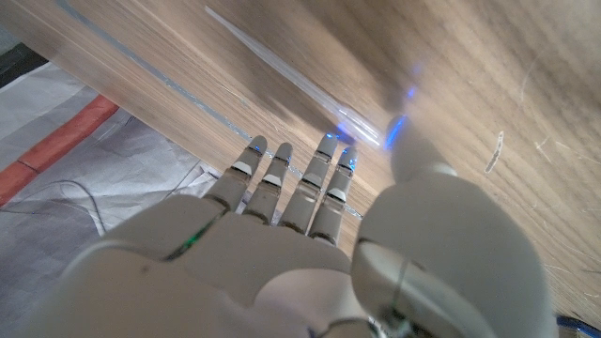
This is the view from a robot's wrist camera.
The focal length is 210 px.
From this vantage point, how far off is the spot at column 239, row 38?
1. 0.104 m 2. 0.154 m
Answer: 2. 0.154 m
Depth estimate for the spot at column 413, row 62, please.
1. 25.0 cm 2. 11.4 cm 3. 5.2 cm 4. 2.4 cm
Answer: 2. 11.4 cm
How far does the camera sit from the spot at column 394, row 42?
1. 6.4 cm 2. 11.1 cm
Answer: 2. 11.1 cm
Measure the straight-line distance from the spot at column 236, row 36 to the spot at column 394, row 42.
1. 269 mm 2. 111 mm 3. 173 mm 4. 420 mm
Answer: 2. 111 mm
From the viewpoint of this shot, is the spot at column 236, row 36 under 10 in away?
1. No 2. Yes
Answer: 2. Yes
